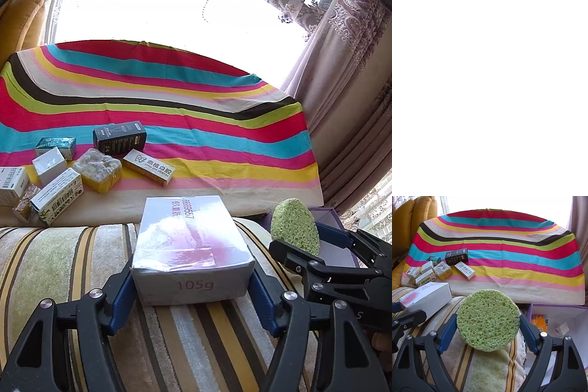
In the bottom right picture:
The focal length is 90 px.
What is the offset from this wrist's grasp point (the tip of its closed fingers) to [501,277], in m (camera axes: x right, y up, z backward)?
(0.035, 0.080, -0.146)

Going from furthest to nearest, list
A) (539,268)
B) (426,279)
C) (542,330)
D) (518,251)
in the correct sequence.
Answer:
(518,251) → (539,268) → (426,279) → (542,330)

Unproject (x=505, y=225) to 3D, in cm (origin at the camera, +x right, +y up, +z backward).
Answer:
(11.1, 46.3, -50.4)

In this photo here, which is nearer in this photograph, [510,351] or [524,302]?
[510,351]

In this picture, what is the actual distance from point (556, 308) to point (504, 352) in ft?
0.73

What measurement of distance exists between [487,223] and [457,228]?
8.22 inches

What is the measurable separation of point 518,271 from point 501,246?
0.17 metres

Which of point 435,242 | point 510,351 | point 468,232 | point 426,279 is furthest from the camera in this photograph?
point 468,232

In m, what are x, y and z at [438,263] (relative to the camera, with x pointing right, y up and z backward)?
(-0.202, 0.119, -0.312)

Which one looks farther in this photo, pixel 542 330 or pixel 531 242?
pixel 531 242

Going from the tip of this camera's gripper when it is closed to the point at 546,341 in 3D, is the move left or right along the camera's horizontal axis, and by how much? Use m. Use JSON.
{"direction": "right", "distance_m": 0.048}

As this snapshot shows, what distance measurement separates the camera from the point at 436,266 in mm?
275

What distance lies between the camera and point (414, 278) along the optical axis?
257 millimetres

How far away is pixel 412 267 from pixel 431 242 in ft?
0.75

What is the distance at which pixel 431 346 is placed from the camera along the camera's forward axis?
0.05 meters

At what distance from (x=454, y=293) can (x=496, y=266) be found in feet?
0.54

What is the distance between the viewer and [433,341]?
0.202 ft

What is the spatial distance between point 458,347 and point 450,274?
24.7 cm

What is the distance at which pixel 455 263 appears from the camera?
1.022ft

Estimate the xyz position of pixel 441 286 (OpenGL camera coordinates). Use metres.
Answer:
(-0.076, 0.011, -0.133)

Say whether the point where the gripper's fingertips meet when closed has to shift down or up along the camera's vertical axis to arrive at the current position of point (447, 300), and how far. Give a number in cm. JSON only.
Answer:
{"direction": "up", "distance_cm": 1.9}

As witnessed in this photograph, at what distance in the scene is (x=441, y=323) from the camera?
0.12 meters

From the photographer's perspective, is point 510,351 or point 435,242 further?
point 435,242

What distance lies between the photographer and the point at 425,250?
1.229 feet

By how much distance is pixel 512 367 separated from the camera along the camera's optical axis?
0.314 feet

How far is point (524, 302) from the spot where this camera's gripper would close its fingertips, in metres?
0.14

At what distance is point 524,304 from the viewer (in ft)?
0.78
